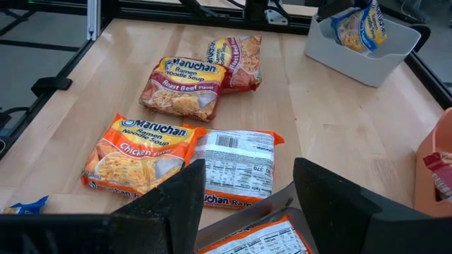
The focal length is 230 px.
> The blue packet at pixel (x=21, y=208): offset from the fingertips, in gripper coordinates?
0.230 m left, 0.108 m down and 0.101 m forward
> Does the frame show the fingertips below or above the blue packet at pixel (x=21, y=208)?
above
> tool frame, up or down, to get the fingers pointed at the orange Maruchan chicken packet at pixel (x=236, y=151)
down
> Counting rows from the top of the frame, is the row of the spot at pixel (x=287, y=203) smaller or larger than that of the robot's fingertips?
larger
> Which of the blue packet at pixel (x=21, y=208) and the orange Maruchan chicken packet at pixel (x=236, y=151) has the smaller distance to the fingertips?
orange Maruchan chicken packet
